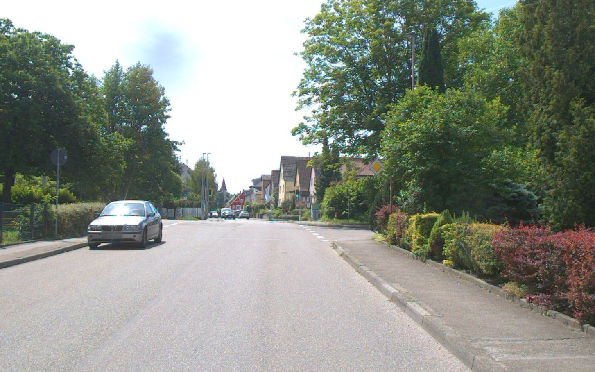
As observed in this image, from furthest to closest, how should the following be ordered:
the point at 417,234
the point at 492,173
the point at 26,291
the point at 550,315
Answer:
the point at 492,173 > the point at 417,234 > the point at 26,291 > the point at 550,315

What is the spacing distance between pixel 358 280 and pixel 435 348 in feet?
18.1

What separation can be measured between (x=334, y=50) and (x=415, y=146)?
99.5ft

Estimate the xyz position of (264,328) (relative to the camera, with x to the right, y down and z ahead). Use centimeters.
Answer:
(-39, 160, 774)

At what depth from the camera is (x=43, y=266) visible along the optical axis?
14.7 meters

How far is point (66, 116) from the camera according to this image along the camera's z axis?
33534mm

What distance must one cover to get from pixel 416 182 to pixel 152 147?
52310 millimetres

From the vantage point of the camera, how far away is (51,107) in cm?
3195

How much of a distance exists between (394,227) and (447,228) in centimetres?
612

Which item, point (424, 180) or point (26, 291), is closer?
point (26, 291)

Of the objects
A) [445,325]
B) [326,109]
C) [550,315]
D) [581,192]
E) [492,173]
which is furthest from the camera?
[326,109]

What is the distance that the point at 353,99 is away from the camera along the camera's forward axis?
42868 millimetres

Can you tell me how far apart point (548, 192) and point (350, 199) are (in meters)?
28.2

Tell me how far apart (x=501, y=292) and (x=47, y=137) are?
96.0 ft

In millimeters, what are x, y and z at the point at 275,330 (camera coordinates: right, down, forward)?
(-254, 1573, 7552)

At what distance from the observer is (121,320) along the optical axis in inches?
318

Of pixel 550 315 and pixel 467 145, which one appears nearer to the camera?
pixel 550 315

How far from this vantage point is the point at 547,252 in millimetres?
8280

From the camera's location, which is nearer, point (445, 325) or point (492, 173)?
point (445, 325)

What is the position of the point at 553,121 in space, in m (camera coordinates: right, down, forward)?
(9.01, -2.18, 23.45)

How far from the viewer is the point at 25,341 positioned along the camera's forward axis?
696 cm

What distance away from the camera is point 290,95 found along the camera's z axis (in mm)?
43244

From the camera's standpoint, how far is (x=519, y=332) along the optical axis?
278 inches
